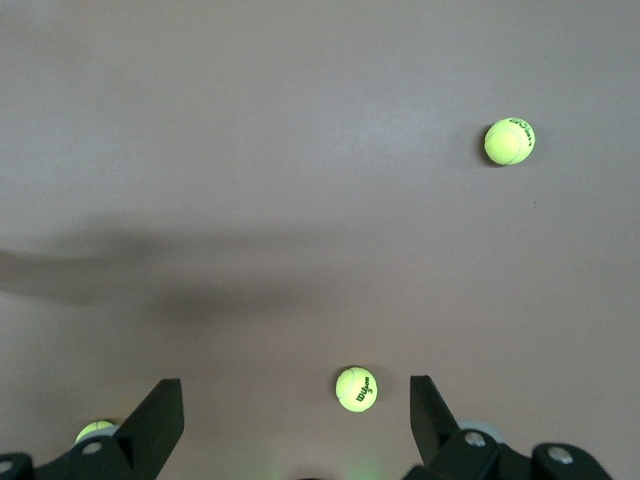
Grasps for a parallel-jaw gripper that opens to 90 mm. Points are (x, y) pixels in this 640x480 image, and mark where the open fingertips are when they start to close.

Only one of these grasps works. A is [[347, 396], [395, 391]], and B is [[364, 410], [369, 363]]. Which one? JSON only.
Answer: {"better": "B", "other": "finger_hits_object"}

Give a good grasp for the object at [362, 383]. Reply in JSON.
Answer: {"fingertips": [[330, 388], [382, 384]]}

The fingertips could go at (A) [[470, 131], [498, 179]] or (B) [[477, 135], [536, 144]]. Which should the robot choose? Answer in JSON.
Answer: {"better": "B", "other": "slips"}

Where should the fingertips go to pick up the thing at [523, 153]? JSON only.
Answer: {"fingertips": [[504, 112], [508, 171]]}

